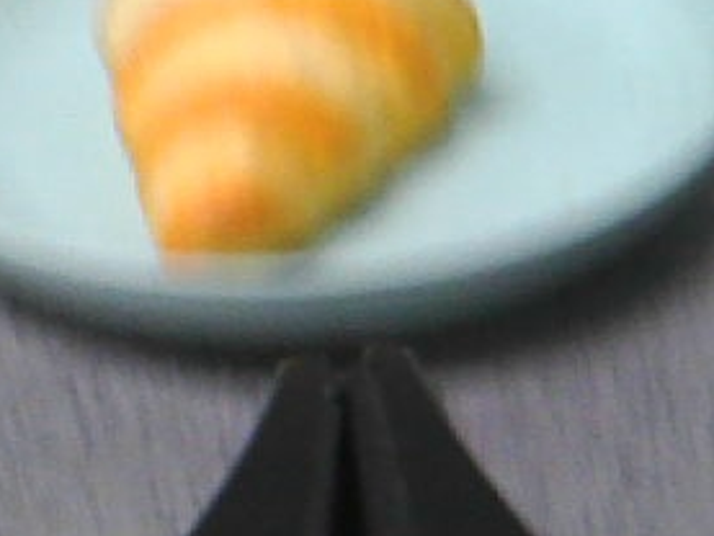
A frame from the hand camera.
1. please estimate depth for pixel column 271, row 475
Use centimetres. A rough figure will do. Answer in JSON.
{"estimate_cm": 9}
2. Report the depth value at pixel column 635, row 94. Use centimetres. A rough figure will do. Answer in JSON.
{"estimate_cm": 29}
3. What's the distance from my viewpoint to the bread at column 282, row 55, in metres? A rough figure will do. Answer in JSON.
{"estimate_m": 0.24}
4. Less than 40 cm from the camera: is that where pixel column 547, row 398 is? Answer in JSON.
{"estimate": true}
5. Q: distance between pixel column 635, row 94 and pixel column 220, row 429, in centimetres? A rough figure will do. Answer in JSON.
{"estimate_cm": 13}
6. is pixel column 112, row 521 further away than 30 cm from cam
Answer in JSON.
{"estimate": false}
